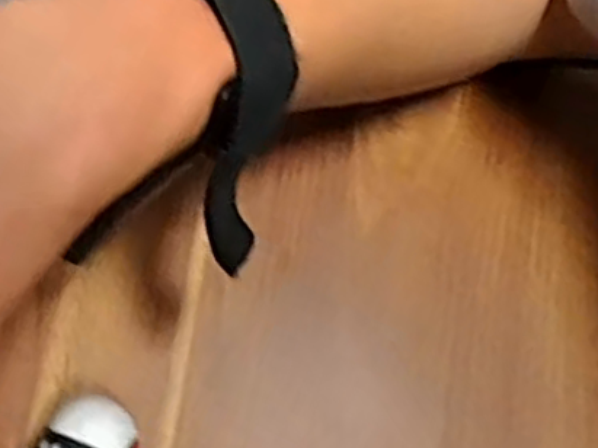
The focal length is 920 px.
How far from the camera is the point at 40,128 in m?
0.201

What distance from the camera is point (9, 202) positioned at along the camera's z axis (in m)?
0.203

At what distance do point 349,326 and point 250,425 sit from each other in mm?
54

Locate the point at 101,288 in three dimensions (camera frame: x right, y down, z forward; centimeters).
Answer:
(-7.3, 2.4, 33.3)

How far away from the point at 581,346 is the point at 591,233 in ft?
0.151

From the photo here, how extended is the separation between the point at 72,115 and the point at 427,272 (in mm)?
199

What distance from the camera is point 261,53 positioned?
0.792 ft

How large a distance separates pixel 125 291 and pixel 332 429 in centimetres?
9.0

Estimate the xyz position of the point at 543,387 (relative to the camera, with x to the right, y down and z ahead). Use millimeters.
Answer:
(89, 60, 360)

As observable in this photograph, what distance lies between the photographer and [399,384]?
35.2 centimetres

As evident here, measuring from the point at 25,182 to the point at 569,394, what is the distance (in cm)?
23.5

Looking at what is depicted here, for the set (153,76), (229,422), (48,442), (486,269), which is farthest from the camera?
(486,269)

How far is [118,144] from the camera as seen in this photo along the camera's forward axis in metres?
0.208

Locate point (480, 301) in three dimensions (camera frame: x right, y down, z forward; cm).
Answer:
(6.8, 3.0, 36.8)

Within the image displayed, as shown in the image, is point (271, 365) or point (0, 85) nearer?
point (0, 85)

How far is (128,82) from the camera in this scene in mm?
213

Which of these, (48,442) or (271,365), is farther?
(271,365)

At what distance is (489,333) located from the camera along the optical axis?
36.4 cm

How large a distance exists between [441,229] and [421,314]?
36 mm

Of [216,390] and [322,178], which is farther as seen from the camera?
[322,178]

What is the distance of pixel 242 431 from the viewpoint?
13.09 inches

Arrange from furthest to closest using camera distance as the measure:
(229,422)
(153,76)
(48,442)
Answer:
(229,422) > (48,442) > (153,76)

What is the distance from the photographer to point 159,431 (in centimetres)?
32.5
